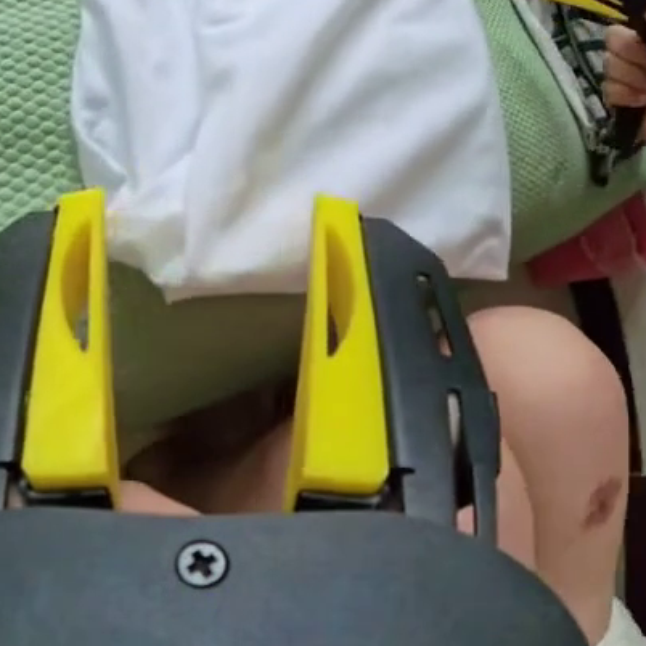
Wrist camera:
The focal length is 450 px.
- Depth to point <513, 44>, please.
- 33.5 centimetres
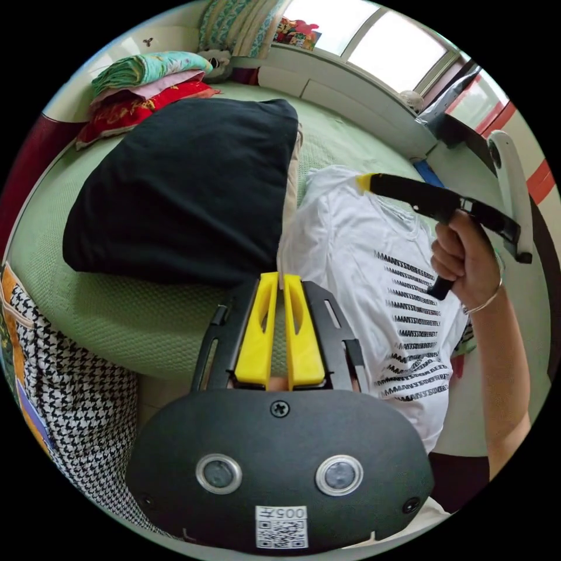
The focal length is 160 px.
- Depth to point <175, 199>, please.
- 11.6 centimetres
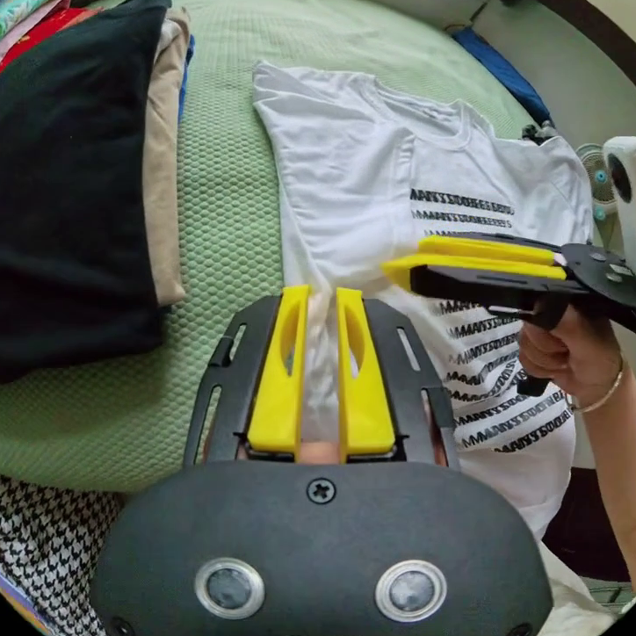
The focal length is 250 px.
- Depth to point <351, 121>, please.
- 19.7 centimetres
